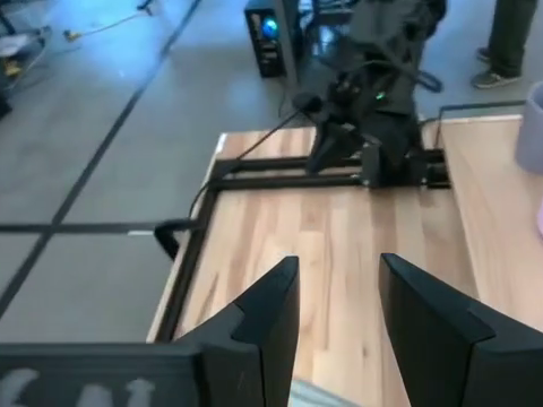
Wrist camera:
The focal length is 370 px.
viewer distance to the surface at (51, 243) (meters) = 2.14
viewer distance to the surface at (136, 321) (meters) = 1.67
viewer distance to the surface at (242, 311) (meters) = 0.07
viewer distance to the surface at (79, 41) (meters) = 4.16
viewer distance to the surface at (460, 361) (meters) = 0.06
